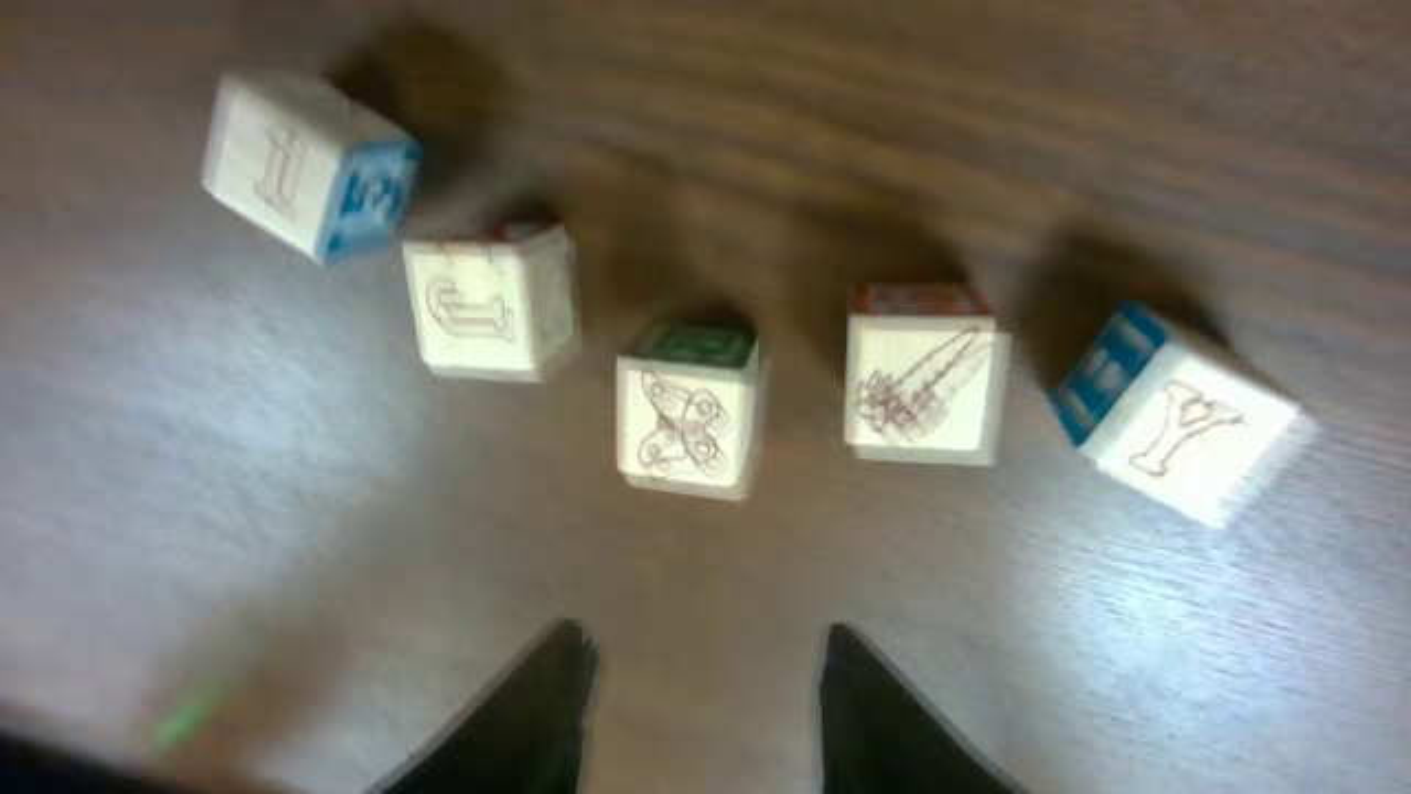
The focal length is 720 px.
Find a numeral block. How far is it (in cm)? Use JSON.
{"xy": [693, 367], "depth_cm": 16.6}
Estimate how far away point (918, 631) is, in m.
0.21
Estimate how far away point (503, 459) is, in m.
0.22
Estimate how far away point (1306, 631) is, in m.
0.19
